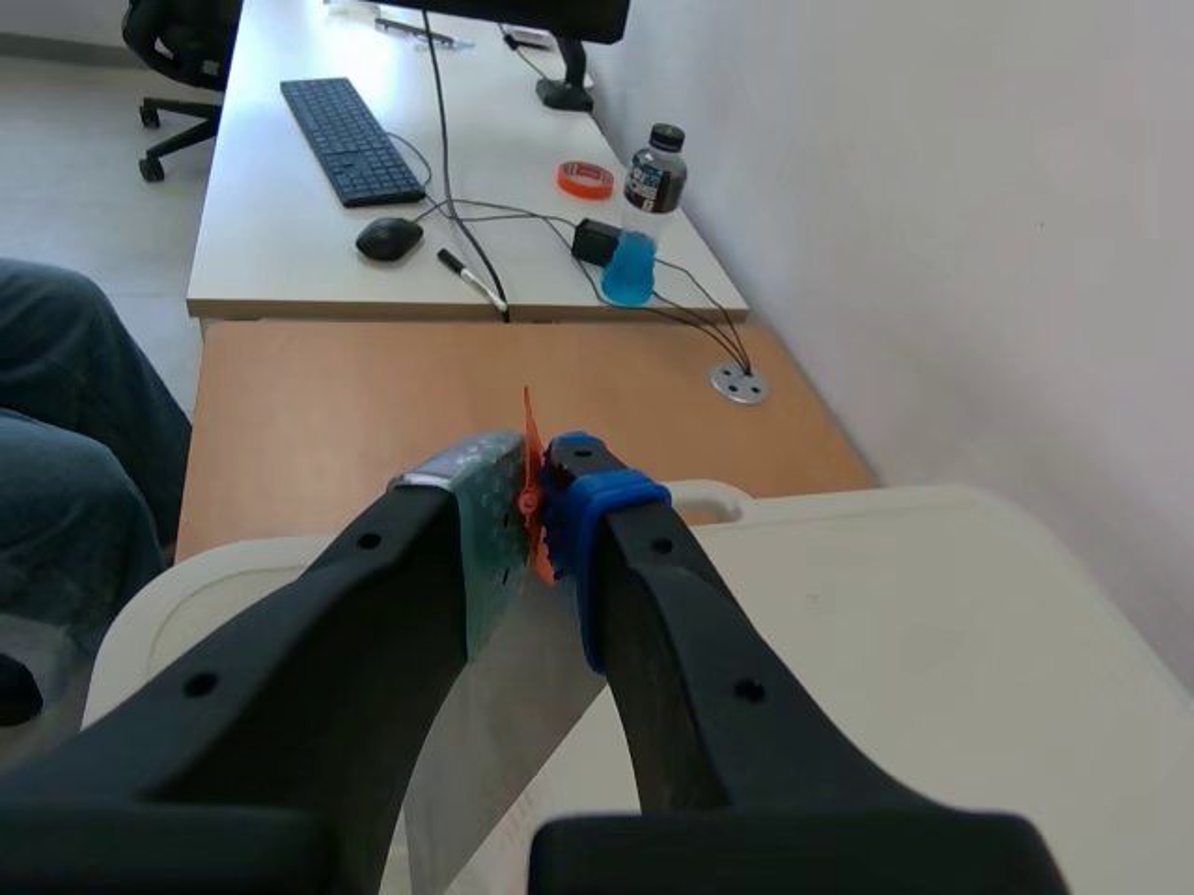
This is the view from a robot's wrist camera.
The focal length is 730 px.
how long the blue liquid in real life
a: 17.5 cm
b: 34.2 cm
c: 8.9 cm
c
